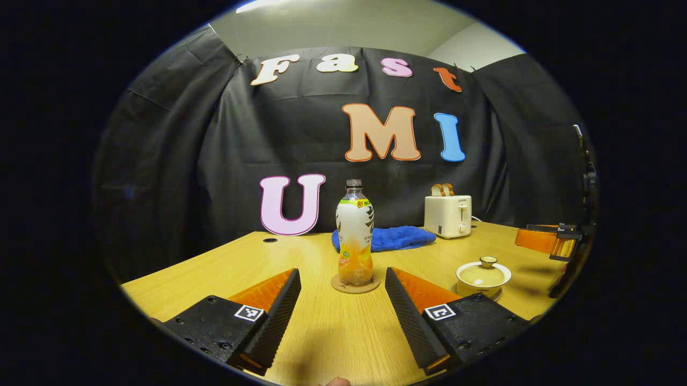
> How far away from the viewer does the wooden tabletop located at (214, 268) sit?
Its depth is about 11.2 inches.
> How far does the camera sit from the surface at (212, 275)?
9.8 inches from the camera.
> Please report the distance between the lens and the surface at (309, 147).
It's 27.4 inches away.
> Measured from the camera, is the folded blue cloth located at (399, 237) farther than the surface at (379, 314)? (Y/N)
Y
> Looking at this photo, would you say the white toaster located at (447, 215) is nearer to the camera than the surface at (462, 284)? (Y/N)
N
